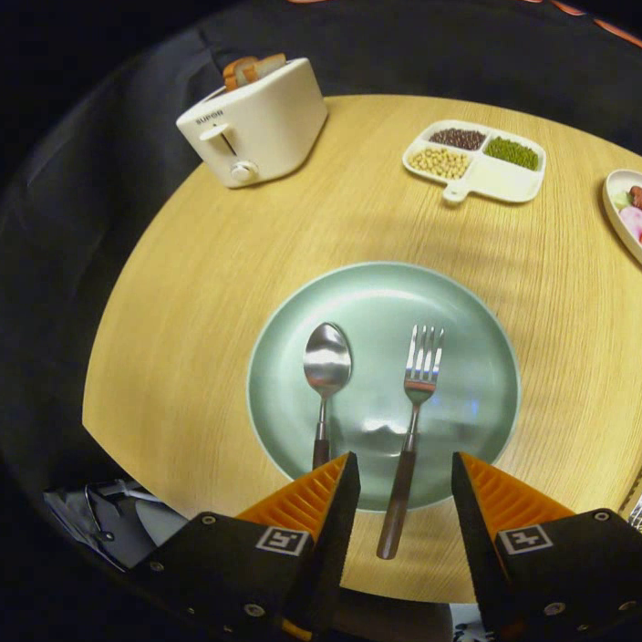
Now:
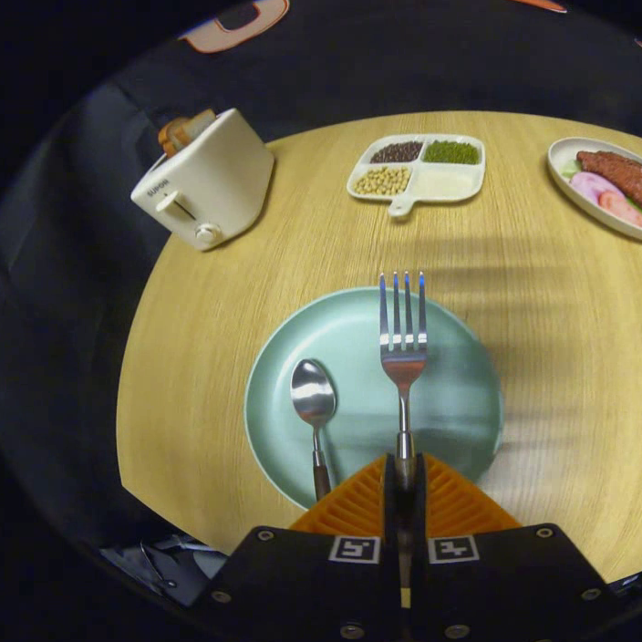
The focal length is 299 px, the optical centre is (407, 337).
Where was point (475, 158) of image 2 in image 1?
[535, 164]
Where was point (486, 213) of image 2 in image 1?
[534, 221]
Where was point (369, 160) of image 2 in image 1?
[429, 137]
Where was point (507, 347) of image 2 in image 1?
[525, 353]
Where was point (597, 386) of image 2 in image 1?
[594, 406]
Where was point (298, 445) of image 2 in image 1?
[300, 410]
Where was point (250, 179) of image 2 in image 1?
[302, 127]
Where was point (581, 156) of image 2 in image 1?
[634, 190]
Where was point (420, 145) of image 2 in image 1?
[483, 137]
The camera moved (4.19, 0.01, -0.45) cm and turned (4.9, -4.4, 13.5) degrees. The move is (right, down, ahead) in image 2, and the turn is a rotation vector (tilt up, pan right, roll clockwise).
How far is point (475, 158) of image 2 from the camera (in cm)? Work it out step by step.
Match in image 1: (535, 164)
Lens distortion: too large to triangulate
Estimated depth ≈ 31.8 cm
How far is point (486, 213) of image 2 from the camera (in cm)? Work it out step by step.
Match in image 1: (534, 221)
Lens distortion: too large to triangulate
Estimated depth ≈ 29.6 cm
